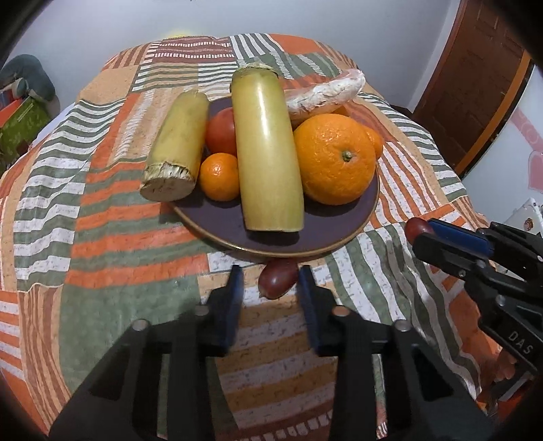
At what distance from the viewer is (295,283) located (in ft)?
0.421

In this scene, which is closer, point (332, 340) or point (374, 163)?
point (332, 340)

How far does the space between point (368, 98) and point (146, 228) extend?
0.443m

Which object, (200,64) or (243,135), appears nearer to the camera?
(243,135)

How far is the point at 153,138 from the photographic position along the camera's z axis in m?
0.184

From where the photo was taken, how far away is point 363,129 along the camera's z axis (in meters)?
0.136

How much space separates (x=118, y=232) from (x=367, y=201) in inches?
8.03

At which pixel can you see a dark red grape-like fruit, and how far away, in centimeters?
(277, 276), 11.9 centimeters

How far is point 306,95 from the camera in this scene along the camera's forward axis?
0.142 meters

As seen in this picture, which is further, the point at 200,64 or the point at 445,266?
the point at 200,64

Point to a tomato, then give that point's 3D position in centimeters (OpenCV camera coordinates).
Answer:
[222, 131], at (-3.7, -6.6, 14.4)

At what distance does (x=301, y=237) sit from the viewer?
0.143 m

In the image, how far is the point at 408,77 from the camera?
129.4 centimetres

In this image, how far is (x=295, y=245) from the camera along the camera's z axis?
0.445ft

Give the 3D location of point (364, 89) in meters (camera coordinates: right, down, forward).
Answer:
(0.211, -0.296, 0.374)

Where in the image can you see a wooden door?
[475,78]

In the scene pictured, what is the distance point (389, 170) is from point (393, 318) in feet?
0.560

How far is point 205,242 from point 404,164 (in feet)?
0.820

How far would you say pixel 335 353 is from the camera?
0.218ft

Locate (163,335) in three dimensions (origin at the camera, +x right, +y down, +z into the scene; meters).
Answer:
(-0.043, 0.047, 0.066)

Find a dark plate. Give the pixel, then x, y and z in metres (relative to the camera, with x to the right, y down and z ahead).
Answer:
(234, 231), at (-0.025, 0.008, 0.137)
